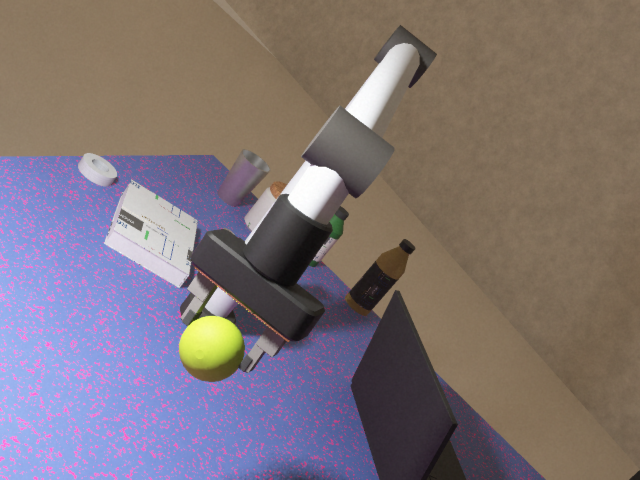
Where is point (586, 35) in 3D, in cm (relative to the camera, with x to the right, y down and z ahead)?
(149.4, -114.6, 508.9)

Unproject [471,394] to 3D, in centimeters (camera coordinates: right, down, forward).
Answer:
(65.3, 66.6, 391.5)

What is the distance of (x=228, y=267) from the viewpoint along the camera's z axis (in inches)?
35.33

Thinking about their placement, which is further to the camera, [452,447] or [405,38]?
[452,447]

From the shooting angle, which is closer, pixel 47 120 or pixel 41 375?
pixel 41 375

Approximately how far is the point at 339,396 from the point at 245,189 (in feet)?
1.646

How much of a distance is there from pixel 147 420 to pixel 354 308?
735 mm

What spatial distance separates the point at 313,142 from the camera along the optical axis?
0.853 m

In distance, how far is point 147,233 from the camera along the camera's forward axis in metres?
1.409

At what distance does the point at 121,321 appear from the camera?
4.029ft

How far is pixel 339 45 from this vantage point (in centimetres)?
619.0

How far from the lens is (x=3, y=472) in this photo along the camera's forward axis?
0.891 meters

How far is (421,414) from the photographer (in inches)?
49.54

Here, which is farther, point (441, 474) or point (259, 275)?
point (441, 474)

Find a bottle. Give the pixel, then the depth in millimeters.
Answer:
(379, 278), 1747 millimeters

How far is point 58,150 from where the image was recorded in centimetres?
322.9

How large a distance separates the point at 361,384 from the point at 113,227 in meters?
0.466

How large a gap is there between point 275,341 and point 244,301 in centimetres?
5.2

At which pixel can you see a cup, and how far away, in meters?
(243, 177), 1.756 meters
